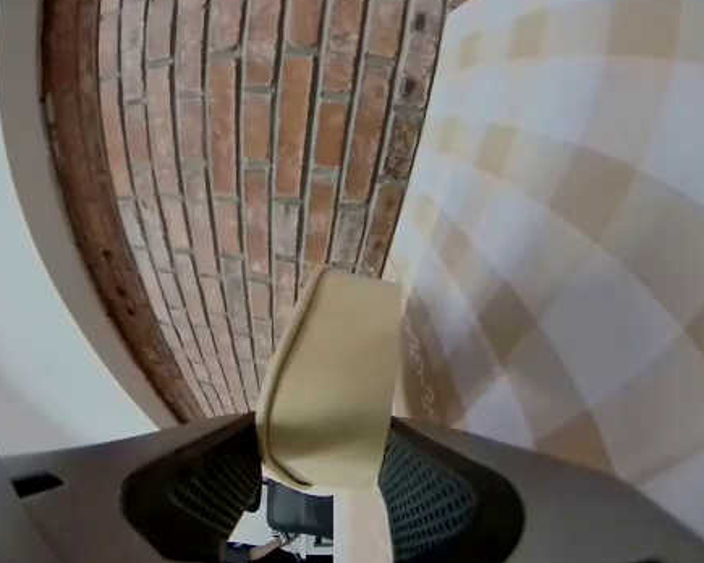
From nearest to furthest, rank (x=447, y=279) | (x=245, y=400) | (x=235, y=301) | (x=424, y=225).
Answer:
(x=447, y=279) → (x=424, y=225) → (x=235, y=301) → (x=245, y=400)

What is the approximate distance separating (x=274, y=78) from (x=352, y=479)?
0.48 m

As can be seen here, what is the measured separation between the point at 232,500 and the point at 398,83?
489mm

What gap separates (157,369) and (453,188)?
1.05m

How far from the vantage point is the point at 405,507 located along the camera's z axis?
0.07m

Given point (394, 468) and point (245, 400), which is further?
point (245, 400)

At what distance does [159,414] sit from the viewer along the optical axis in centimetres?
75.5

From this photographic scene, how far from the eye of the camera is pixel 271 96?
0.33 meters

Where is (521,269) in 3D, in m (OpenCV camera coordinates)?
(0.088, -0.007, 0.117)

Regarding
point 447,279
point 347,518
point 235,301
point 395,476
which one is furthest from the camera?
point 235,301

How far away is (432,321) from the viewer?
205 mm

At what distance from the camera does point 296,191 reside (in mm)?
422

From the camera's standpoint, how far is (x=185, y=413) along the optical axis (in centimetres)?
93.0

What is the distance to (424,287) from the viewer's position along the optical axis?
0.23 metres

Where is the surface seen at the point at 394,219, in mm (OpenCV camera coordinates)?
(81, -119, 467)

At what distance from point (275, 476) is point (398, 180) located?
446mm

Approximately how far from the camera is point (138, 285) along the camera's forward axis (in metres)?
0.50

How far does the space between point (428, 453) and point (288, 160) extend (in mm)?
436

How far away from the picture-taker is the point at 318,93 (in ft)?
1.09

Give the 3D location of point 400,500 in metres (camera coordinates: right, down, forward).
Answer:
(0.020, 0.078, 0.070)

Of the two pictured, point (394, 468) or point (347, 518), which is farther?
point (347, 518)

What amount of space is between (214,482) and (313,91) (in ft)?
1.49

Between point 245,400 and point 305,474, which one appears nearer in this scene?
point 305,474
